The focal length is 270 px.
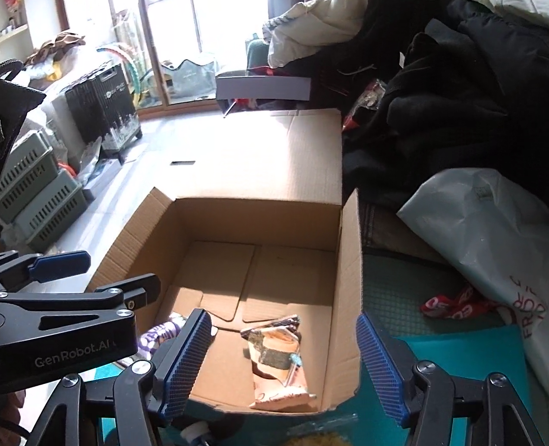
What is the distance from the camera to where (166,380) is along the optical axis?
6.7cm

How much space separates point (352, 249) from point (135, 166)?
1.59 m

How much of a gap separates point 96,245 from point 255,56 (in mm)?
1043

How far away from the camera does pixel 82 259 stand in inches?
6.63

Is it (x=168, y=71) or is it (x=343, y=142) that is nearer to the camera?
(x=343, y=142)

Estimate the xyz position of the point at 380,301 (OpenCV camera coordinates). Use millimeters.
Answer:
(137, 100, 314)

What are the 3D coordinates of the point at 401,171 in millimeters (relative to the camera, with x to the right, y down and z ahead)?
(162, -69, 310)

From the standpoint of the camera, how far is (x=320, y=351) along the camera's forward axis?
271 millimetres

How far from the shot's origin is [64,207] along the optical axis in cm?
110.2

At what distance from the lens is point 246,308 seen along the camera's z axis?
0.32 meters

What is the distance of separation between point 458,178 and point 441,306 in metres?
0.16

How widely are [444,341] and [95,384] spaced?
33.9 cm

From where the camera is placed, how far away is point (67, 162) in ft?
4.30

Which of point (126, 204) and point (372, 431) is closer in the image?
point (372, 431)

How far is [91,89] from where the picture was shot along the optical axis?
1176 mm

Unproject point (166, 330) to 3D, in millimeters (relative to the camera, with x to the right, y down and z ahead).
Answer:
(-118, 114, 255)

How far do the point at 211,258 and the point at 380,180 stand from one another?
263 mm

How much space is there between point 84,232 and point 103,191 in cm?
33.2

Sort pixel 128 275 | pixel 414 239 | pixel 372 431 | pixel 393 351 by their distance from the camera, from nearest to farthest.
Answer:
pixel 393 351
pixel 372 431
pixel 128 275
pixel 414 239

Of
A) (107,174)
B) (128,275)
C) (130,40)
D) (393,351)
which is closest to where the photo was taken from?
(393,351)

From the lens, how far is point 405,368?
0.224 ft

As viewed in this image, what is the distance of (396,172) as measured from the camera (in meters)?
0.32
